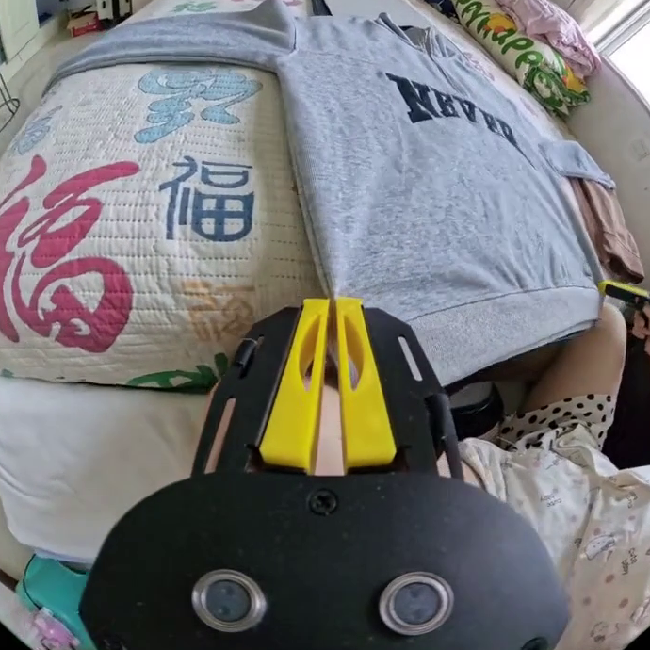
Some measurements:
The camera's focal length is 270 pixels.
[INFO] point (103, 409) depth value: 11.0 inches
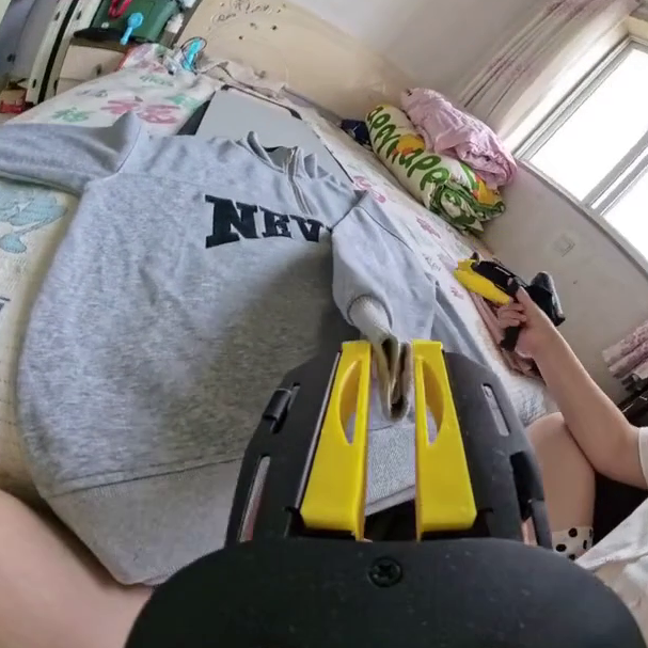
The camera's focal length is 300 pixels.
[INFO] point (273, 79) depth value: 72.2 inches
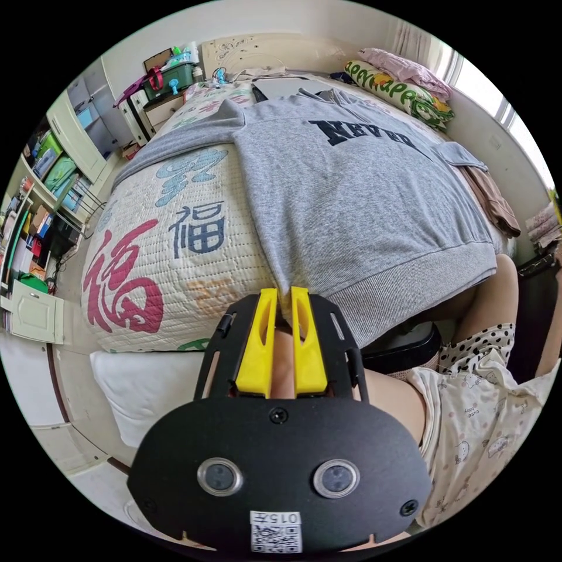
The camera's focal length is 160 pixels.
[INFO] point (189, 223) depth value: 9.5 inches
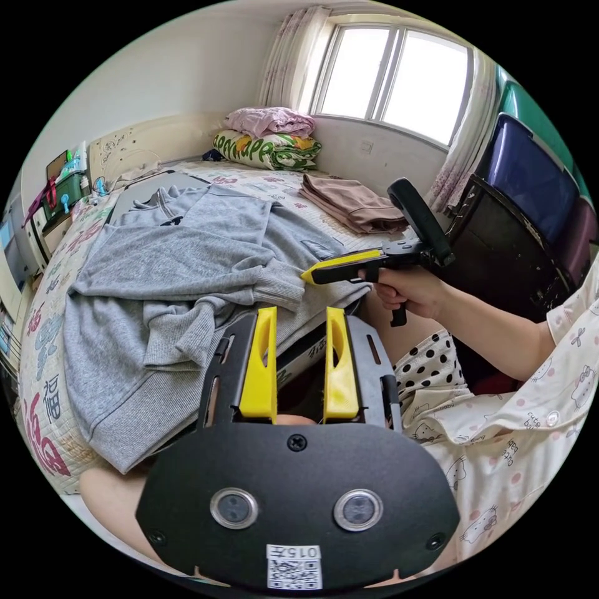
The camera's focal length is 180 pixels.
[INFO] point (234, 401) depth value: 2.5 inches
